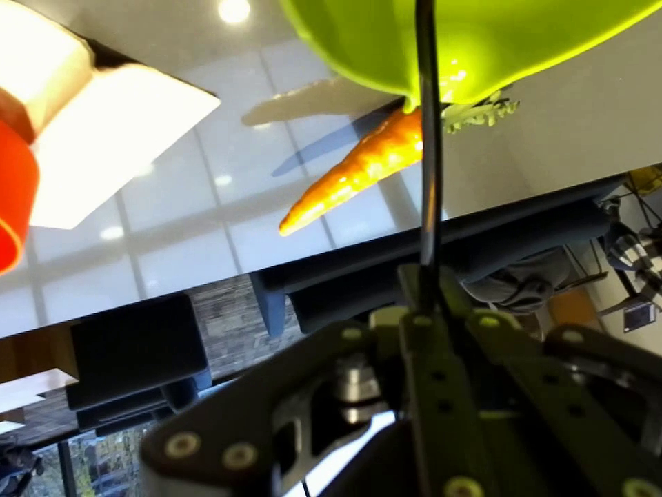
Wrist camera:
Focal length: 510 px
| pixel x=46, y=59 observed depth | 0.224 m |
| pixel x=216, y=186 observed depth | 0.386 m |
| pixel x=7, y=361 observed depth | 2.160 m |
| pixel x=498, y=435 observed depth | 0.090 m |
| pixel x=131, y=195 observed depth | 0.358 m |
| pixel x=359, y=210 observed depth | 0.531 m |
